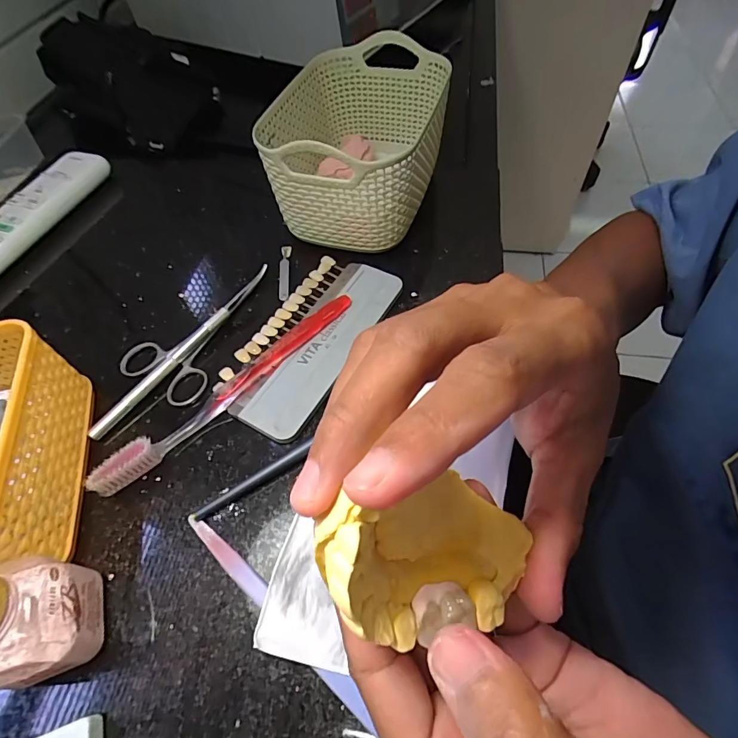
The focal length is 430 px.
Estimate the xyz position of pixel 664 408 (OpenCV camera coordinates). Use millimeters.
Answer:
(227, 30, 327)

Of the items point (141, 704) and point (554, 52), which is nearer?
point (141, 704)

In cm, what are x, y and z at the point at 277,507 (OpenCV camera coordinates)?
(-5.1, 7.7, 23.5)

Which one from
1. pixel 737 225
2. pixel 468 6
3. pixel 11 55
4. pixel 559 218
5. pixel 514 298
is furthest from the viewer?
pixel 559 218

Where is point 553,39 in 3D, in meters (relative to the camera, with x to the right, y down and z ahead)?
(0.388, -0.693, 0.895)

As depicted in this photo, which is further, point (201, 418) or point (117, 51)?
point (117, 51)

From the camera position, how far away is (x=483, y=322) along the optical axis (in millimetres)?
126

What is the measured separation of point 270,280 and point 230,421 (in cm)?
12.0

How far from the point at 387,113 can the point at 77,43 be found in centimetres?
39.8

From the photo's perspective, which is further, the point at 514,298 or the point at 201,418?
the point at 201,418

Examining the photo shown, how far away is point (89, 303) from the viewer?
0.330 meters

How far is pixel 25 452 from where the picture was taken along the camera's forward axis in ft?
0.686

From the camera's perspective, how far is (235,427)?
26.2 centimetres

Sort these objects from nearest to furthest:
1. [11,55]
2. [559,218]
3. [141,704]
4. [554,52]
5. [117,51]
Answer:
[141,704], [117,51], [11,55], [554,52], [559,218]

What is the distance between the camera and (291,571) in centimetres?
21.4

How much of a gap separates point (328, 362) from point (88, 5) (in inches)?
32.82

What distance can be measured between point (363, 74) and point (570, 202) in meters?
1.120

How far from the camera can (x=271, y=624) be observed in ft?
0.641

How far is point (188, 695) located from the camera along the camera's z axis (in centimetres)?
19.0

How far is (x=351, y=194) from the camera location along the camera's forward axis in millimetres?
286

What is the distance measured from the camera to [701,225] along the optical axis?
0.920 ft

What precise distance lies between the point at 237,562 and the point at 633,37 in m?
1.287

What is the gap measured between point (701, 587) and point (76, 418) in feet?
1.383
